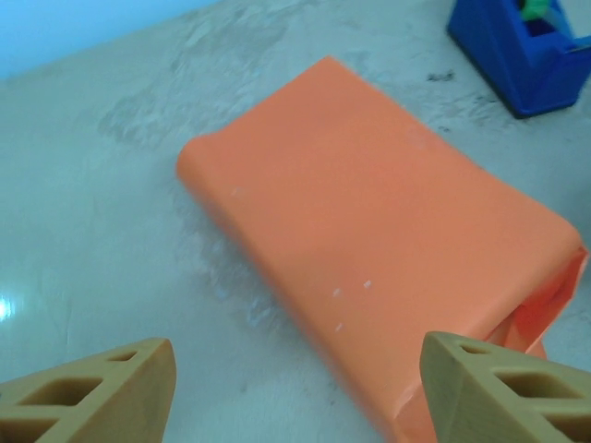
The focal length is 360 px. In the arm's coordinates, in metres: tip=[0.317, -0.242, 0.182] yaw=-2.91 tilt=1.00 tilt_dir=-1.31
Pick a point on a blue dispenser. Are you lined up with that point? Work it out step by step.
Blue dispenser: pixel (536, 66)
Going straight down, the gripper lands at: (305, 403)
Gap right in the picture ≈ 0.206 m
Gap up in the picture ≈ 0.256 m
Picture right, in the arm's axes = (cos(yaw), sin(yaw)) = (cos(-2.91), sin(-2.91)) = (-0.973, -0.230)
Picture up, in the arm's axes = (-sin(yaw), cos(yaw)) = (0.230, -0.973)
Move = gap right * picture right + gap up * picture up = 0.206 * (-0.973, -0.230) + 0.256 * (0.230, -0.973) = (-0.142, -0.296) m
Goal = tip + move = (0.317, -0.242) + (-0.142, -0.296) = (0.175, -0.538) m
Distance to move = sqrt((-0.142)^2 + (-0.296)^2) = 0.328 m
Lined up (within 0.02 m)? 0.328 >= 0.02, so no
